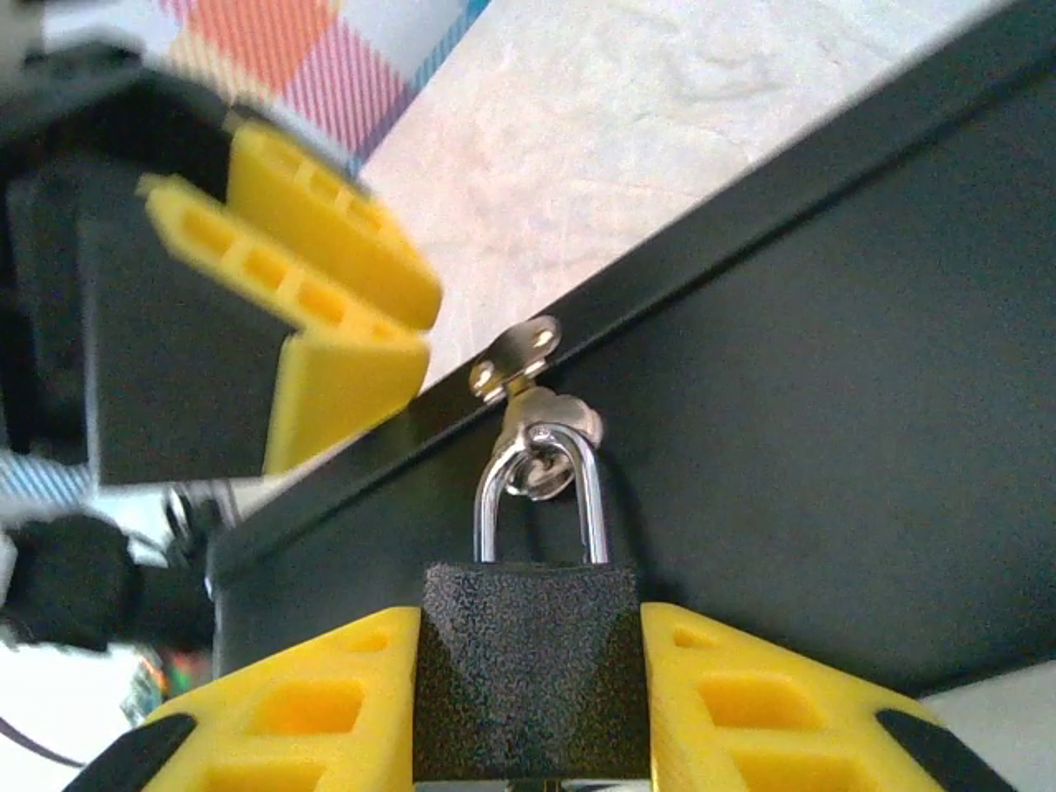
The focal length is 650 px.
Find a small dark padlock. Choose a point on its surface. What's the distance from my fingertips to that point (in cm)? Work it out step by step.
Where the fingertips would meet: at (530, 642), depth: about 9.3 cm
Small dark padlock: at (530, 683), depth: about 8.5 cm
Ahead = object depth - fingertip depth = 8.5 - 9.3 = -0.8 cm
Right of the fingertips: about 0.0 cm
Down from the fingertips: about 0.3 cm
Straight-line distance = sqrt(ahead^2 + right^2 + down^2) = sqrt((-0.8)^2 + 0.0^2 + 0.3^2) = 0.9 cm
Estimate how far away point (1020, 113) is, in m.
0.092
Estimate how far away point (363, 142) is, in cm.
64.5
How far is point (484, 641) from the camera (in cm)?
8.8
